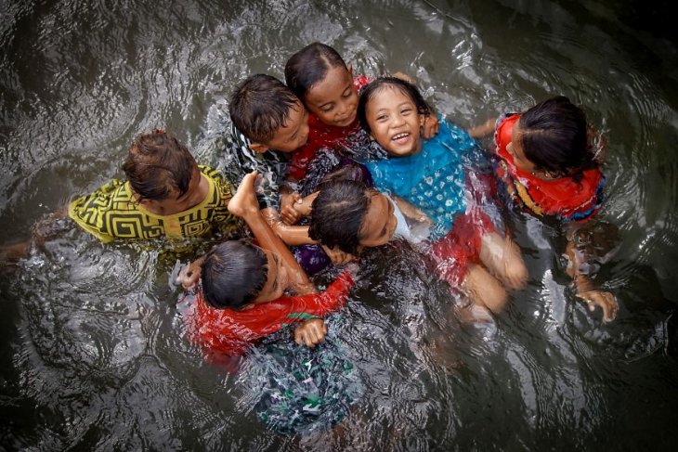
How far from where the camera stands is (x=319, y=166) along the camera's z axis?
3.35m

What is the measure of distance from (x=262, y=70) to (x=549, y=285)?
2626mm

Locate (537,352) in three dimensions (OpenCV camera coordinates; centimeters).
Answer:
(112, 71, 296)

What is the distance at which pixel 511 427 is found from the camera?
2.78 m

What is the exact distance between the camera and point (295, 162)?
3.30 m

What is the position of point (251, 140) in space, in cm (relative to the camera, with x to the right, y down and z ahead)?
(-51, -50, 307)

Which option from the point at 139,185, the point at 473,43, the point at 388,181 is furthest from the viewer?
the point at 473,43

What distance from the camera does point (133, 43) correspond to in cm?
424

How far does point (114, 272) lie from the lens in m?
3.37

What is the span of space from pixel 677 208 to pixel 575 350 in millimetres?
1144

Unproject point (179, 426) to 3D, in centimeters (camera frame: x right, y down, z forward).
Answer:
(-88, 111, 290)

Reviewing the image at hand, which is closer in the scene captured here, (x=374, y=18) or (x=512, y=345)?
(x=512, y=345)

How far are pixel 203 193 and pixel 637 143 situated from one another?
279cm

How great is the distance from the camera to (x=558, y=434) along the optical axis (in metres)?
2.74

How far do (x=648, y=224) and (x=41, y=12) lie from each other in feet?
15.7

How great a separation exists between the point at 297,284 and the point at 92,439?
55.5 inches

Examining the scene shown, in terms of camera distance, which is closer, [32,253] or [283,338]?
[283,338]

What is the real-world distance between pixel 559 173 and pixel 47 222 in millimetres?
3217

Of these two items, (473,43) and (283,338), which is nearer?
(283,338)

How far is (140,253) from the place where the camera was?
3371mm

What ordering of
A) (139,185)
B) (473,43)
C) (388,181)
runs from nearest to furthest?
(139,185)
(388,181)
(473,43)

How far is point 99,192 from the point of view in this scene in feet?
10.1

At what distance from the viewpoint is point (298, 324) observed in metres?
2.81
